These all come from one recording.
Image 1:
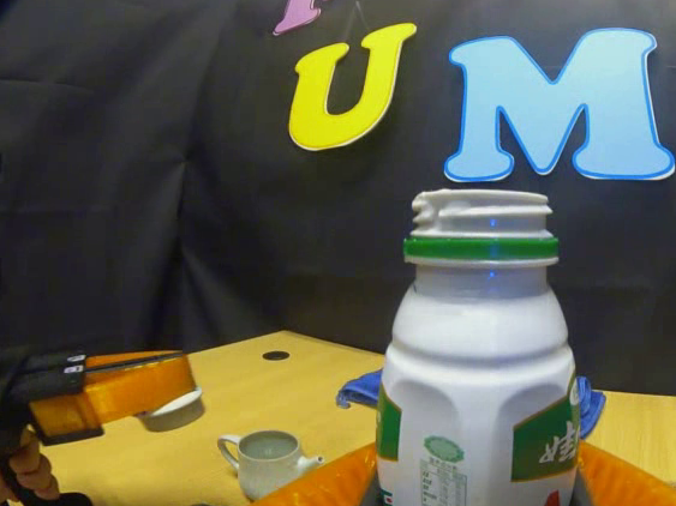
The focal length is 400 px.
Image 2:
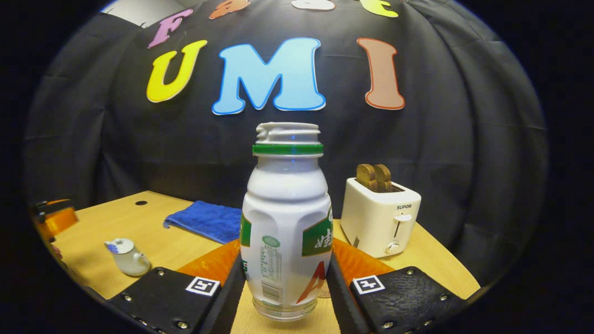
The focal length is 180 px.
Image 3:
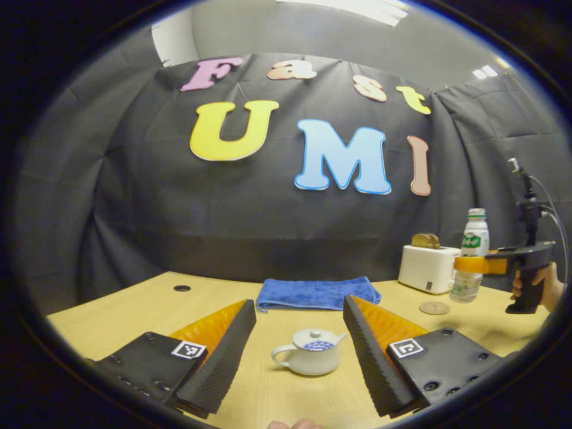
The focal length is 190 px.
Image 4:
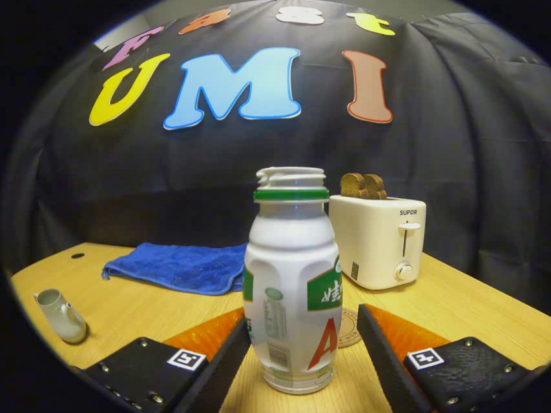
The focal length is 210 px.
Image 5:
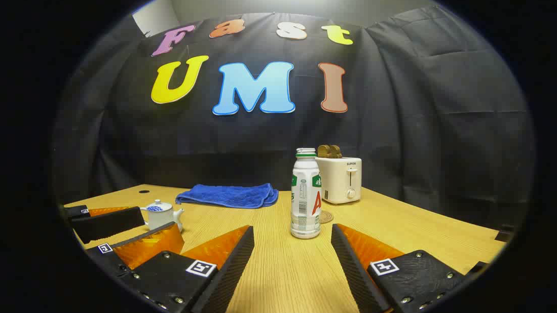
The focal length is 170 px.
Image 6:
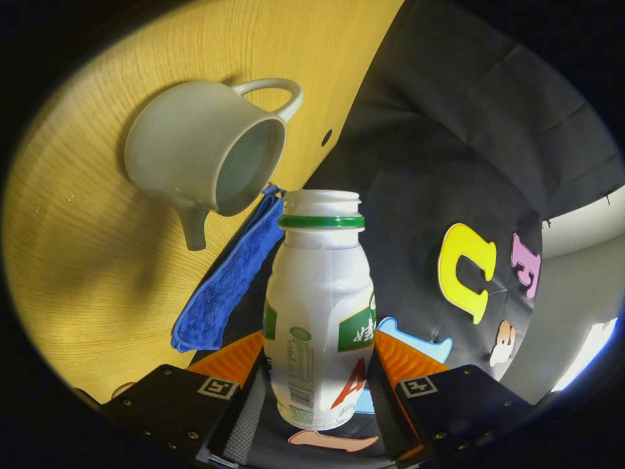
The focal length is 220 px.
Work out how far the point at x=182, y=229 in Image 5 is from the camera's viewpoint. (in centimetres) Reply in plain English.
From the lens, the point at x=182, y=229 in Image 5 is about 29.2 cm away.

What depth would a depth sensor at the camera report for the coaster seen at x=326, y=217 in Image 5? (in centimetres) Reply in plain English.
The picture puts the coaster seen at x=326, y=217 in Image 5 at a depth of 37.9 cm.

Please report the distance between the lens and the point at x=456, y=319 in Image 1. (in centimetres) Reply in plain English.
The point at x=456, y=319 in Image 1 appears at a camera distance of 7.4 cm.

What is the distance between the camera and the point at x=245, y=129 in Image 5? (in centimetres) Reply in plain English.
The point at x=245, y=129 in Image 5 is at a depth of 65.0 cm.

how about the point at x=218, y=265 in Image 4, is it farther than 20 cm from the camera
Yes.

